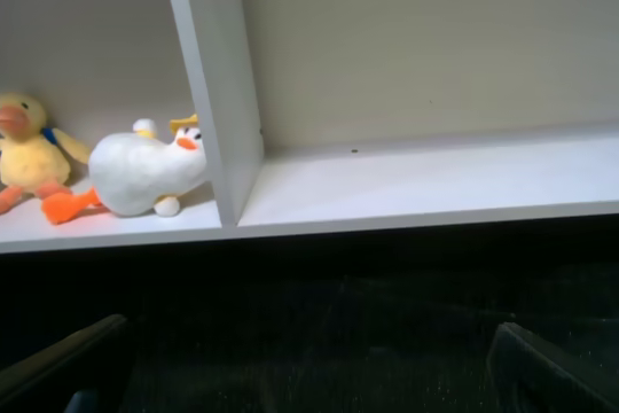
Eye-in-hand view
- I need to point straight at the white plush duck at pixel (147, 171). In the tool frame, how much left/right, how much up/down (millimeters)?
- The sideways and vertical offset from the gripper's axis to the white plush duck at pixel (147, 171) is 149 mm to the left and 52 mm down.
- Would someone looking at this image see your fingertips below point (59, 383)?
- No.
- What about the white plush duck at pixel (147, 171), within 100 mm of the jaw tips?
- No
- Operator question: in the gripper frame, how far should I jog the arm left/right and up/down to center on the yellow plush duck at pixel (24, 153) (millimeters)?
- Move 316 mm to the left and 62 mm down.
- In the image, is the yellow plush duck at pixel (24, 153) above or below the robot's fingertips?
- In the image, the yellow plush duck at pixel (24, 153) is above the robot's fingertips.
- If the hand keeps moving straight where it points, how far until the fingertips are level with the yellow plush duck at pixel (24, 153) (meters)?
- Roughly 0.303 m ahead of the tips.
